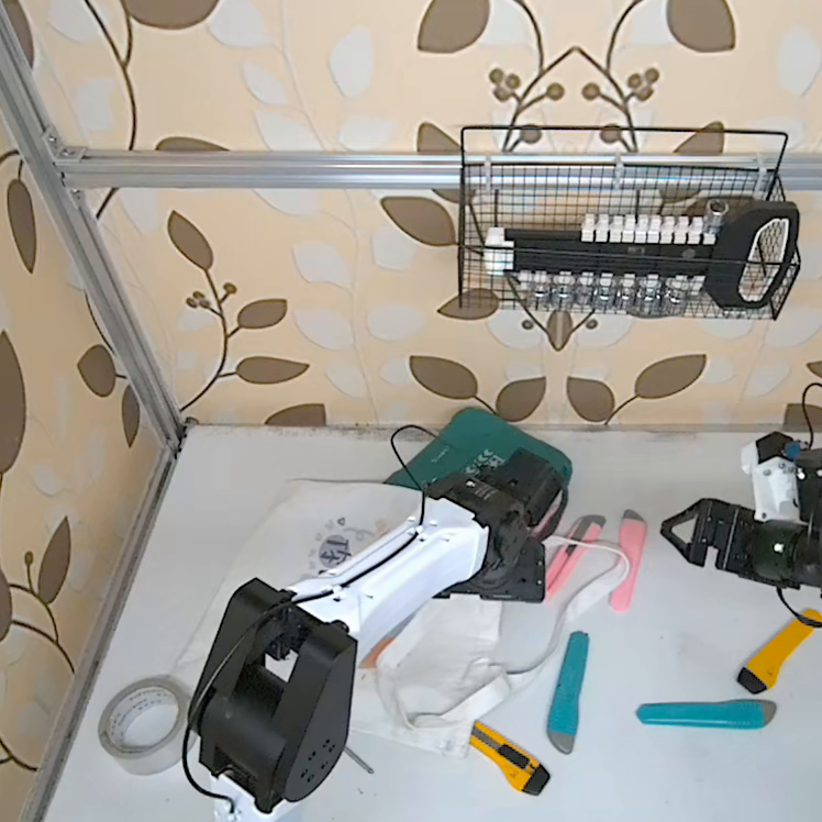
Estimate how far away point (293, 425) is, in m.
1.248
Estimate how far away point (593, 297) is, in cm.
90.0
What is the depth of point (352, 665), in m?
0.518
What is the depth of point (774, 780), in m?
0.896
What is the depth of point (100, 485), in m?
1.080
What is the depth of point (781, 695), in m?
0.958
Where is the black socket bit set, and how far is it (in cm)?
(744, 253), 85.1 cm
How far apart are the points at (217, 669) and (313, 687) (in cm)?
7.7
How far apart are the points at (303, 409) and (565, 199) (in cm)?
51.7
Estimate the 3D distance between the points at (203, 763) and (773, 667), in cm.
66.4
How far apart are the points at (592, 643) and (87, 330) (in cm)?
77.5
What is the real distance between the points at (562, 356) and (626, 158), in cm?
30.7
